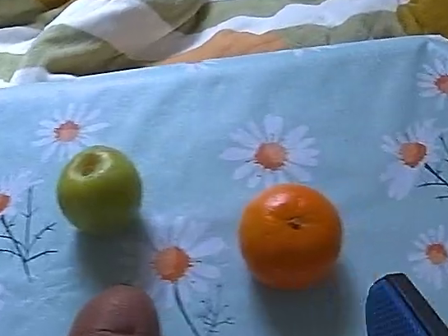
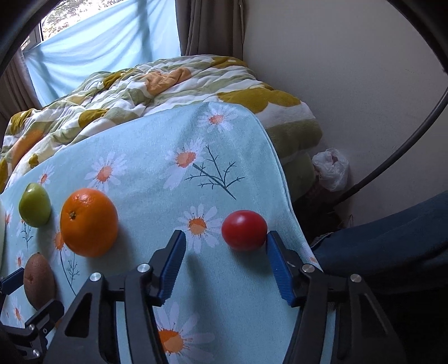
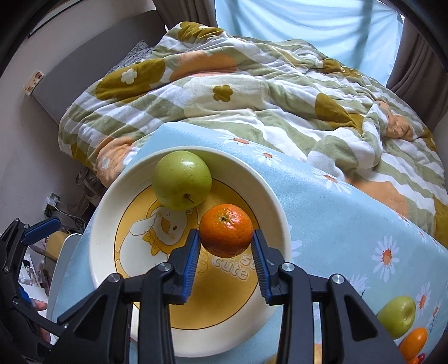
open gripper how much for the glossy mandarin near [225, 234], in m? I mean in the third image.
The width of the glossy mandarin near [225, 234] is 0.037 m.

